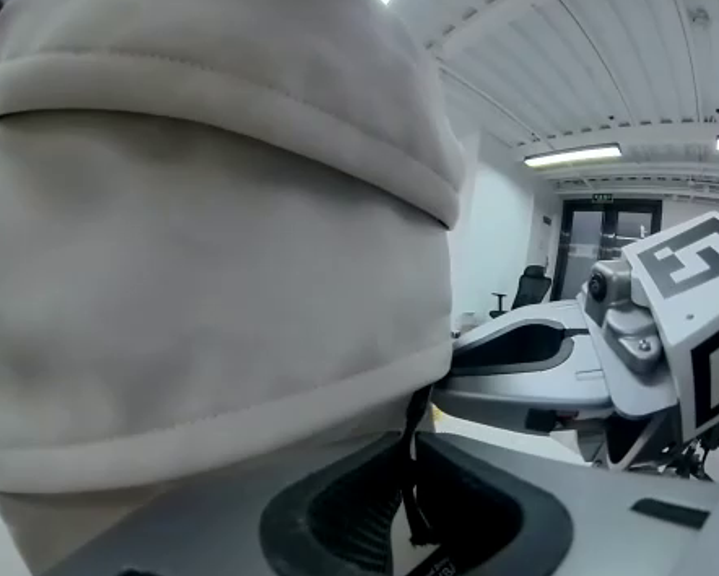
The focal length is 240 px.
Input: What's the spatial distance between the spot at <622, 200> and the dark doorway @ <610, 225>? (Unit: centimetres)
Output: 51.1 centimetres
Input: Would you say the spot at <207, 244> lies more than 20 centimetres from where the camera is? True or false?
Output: false
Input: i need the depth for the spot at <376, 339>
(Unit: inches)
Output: 4.5 inches
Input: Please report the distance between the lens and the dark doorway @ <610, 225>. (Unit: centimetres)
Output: 306.3 centimetres
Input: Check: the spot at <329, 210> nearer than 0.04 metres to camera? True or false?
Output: false
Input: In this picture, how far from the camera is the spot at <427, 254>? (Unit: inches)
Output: 5.4 inches
